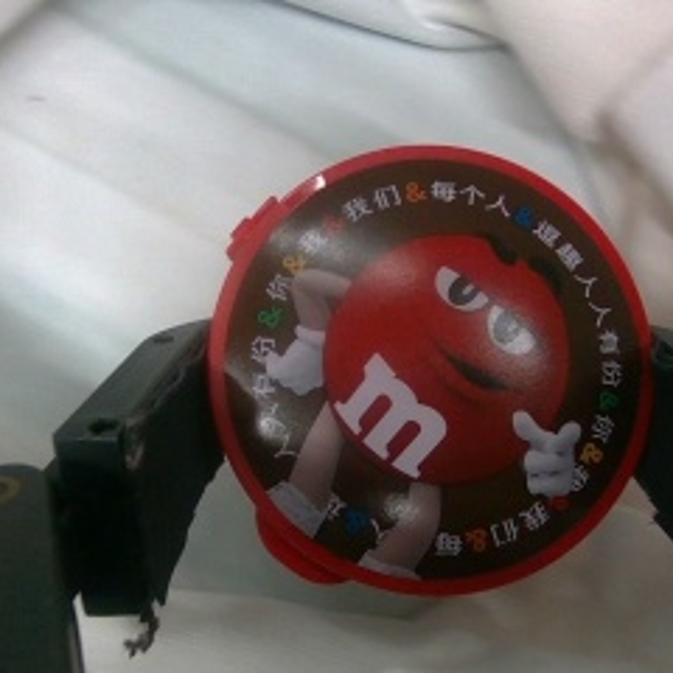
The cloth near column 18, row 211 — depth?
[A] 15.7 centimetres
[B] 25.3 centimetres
A

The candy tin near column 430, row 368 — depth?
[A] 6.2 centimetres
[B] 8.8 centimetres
B

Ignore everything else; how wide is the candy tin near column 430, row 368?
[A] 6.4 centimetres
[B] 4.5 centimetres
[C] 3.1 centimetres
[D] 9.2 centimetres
A

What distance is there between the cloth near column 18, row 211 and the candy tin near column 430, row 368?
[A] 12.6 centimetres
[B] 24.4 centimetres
A

